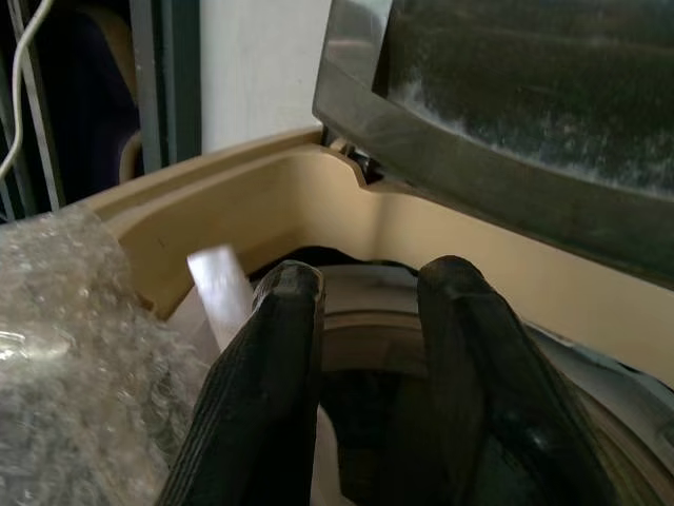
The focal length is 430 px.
Question: Is point <159, 396> nearer to the camera than point <276, 58>, or the other way round?
Answer: Point <159, 396>.

Question: Is point <55, 318> nearer to the camera than point <357, 82>, or the other way round?
Answer: Point <55, 318>.

Question: What's the depth to point <594, 355>?
Answer: Around 312 millimetres.

